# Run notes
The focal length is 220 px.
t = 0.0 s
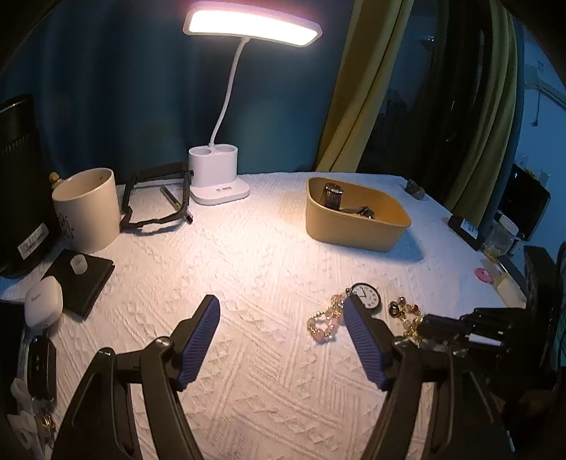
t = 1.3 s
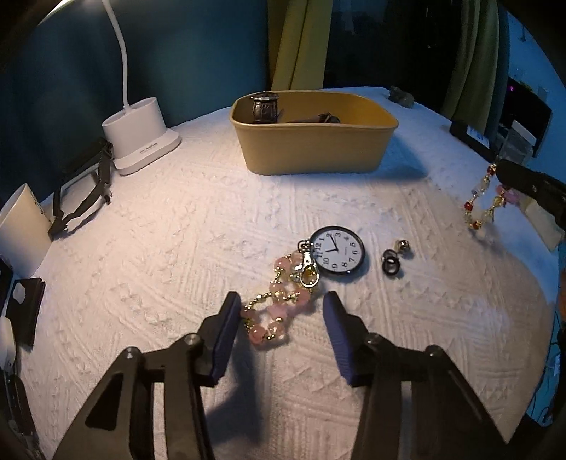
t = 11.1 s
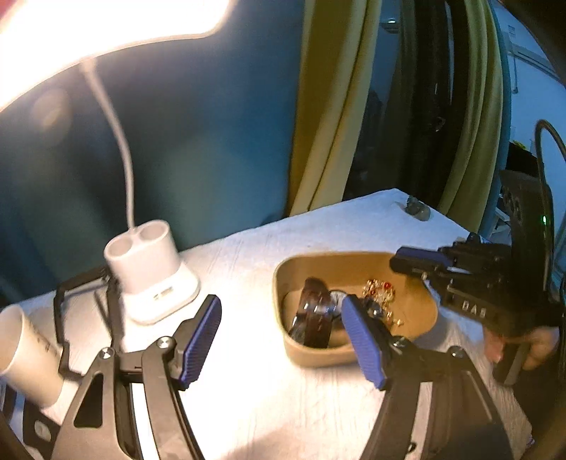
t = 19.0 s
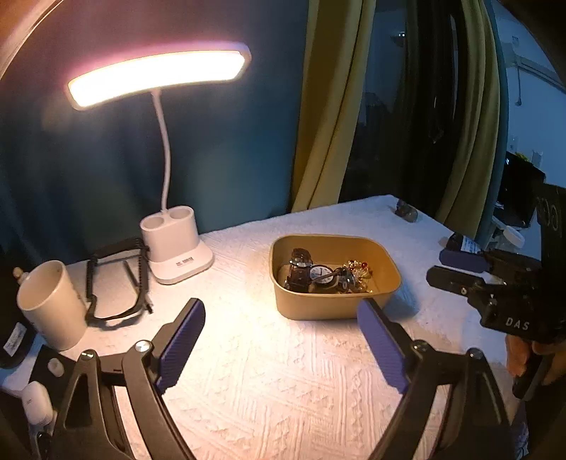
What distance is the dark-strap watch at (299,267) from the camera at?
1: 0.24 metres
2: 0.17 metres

1

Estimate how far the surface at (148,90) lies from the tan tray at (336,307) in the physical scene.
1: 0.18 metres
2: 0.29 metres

2

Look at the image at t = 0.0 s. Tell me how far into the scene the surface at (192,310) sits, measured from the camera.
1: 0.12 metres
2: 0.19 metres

2

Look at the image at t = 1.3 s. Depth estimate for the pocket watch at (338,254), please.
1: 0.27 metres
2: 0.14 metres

2

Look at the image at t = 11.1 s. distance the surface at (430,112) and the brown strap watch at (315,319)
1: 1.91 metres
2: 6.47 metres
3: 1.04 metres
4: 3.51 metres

3

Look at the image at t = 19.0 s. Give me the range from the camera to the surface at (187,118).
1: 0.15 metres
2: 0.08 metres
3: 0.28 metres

3

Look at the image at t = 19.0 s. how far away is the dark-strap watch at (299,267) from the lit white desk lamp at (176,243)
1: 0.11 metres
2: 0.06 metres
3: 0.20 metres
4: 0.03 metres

3

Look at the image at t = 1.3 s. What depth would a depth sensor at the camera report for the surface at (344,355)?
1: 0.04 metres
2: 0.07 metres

2

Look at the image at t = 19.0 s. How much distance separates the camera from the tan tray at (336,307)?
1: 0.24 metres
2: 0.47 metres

1

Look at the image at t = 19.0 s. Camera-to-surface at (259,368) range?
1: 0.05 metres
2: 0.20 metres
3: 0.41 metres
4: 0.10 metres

2

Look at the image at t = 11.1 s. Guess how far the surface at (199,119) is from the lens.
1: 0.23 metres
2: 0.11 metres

1

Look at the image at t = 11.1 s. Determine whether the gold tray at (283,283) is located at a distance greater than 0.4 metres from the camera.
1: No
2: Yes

1

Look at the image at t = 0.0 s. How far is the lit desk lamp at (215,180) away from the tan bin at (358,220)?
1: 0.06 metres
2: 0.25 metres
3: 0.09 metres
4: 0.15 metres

2

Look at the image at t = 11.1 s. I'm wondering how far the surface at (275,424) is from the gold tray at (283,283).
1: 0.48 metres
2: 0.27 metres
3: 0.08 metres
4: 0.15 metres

4

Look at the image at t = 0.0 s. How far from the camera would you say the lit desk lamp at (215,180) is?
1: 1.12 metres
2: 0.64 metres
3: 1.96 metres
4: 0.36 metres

4

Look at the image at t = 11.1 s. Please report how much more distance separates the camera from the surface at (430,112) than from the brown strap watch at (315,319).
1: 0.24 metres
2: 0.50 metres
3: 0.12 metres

2

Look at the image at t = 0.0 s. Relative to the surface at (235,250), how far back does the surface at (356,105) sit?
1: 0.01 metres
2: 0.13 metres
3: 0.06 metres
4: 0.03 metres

2

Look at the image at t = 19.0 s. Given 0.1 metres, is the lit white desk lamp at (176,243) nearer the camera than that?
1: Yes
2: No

2

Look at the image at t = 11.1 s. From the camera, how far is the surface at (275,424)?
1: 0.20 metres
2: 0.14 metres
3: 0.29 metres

2

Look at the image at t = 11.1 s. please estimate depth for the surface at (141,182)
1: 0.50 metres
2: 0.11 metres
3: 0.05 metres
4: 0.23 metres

4

